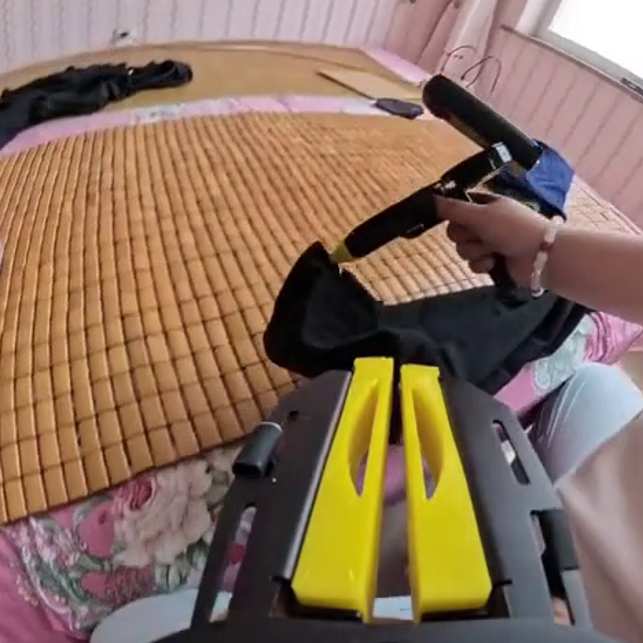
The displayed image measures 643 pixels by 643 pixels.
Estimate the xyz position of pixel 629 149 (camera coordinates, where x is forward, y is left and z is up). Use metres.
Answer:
(1.466, -1.523, 0.952)

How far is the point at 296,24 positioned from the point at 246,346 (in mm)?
2238

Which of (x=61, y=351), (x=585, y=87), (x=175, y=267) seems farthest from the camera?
(x=585, y=87)

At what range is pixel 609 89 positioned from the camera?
1469 millimetres

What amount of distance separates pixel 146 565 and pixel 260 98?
129.7cm

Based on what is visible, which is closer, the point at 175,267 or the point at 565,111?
the point at 175,267

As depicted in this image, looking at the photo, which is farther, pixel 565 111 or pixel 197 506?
pixel 565 111

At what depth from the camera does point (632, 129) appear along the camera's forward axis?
1424 millimetres

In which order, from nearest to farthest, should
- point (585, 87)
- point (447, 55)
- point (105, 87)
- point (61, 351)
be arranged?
point (61, 351) → point (105, 87) → point (585, 87) → point (447, 55)

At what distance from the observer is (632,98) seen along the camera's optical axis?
1368 mm

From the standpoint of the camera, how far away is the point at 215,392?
471 mm

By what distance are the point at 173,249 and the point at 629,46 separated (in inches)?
98.08

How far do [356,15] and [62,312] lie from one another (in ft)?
7.931

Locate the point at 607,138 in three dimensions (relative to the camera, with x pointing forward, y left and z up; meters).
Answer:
(1.558, -1.455, 1.035)

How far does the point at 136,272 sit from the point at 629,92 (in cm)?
227.9

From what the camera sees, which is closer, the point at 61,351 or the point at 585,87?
the point at 61,351

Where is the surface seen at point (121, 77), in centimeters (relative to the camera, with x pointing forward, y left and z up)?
(109.7, 70.6, 81.3)

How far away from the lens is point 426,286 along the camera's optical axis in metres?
0.658

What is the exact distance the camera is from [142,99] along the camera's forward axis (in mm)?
1096

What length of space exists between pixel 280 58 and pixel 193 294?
1.566 metres

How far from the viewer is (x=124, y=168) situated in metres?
0.788

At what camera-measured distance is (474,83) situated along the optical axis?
7.306 ft

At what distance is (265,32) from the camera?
6.188 ft
